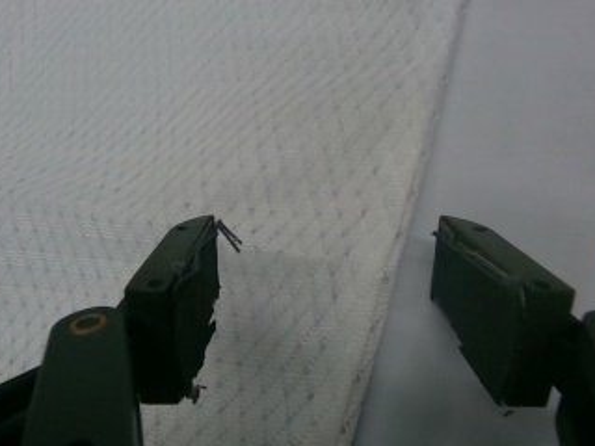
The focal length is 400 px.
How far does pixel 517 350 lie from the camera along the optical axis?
69mm

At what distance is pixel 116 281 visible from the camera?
0.13m

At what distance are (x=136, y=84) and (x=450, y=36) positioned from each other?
0.12 metres

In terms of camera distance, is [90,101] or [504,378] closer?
[504,378]

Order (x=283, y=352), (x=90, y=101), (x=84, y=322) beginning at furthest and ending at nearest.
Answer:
(x=90, y=101) → (x=283, y=352) → (x=84, y=322)

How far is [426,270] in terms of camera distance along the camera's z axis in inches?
4.42

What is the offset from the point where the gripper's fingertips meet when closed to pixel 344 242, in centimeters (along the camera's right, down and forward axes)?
(0.8, -0.3, 1.2)

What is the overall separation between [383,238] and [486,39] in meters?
0.07

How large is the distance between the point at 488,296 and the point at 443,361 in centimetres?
4.4

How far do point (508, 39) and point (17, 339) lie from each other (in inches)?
7.65

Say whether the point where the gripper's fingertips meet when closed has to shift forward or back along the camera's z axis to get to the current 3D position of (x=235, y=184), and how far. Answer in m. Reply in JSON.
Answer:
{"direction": "forward", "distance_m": 0.026}

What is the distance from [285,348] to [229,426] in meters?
0.03

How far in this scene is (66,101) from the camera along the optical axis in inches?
6.42

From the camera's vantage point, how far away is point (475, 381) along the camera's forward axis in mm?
110

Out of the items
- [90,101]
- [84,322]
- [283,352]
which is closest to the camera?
[84,322]

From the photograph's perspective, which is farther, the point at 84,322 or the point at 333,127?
the point at 333,127

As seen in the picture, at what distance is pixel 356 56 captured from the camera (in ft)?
0.47

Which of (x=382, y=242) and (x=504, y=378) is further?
(x=382, y=242)

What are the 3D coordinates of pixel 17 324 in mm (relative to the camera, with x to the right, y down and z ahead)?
(-100, 36, 142)

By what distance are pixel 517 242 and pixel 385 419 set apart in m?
0.06

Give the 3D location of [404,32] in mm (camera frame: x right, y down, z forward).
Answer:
(37, -66, 140)

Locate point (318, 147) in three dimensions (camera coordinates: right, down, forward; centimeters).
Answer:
(0.7, -2.5, 13.6)

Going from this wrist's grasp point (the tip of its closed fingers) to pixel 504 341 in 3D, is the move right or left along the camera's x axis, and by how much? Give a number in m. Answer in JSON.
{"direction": "right", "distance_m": 0.030}

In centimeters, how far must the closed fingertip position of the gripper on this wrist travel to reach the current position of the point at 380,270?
2.0

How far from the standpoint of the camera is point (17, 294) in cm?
14.5

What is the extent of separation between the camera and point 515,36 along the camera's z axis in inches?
5.12

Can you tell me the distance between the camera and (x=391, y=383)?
11.4 centimetres
